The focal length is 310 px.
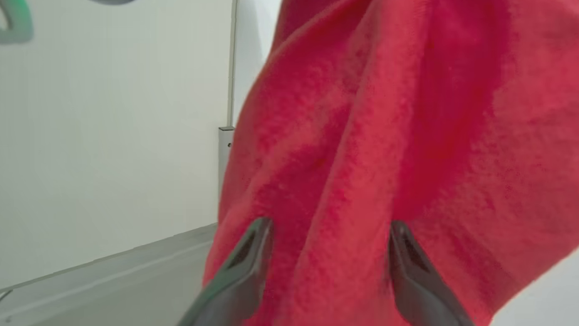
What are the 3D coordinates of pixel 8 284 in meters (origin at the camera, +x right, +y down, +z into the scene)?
(-0.421, 0.181, 0.471)

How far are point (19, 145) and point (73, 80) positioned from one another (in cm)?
11.4

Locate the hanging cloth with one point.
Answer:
(329,228)

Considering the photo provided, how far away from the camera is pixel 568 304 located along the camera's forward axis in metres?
0.431

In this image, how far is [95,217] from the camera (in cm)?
54.3

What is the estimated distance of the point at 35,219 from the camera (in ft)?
1.592

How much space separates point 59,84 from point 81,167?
0.124 metres

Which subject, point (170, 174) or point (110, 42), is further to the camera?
point (170, 174)

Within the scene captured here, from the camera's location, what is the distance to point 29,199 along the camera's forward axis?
18.68 inches

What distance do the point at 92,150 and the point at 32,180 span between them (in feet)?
0.292

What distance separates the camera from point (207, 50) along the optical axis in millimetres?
641

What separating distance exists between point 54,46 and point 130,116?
13.5cm

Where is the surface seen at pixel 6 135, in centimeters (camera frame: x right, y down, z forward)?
(-37.0, -3.5, 44.1)

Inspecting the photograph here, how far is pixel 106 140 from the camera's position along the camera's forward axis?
1.768ft

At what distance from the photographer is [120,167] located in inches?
22.29

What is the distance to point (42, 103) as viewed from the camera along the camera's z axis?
1.530ft

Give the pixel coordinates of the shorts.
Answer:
[435, 115]
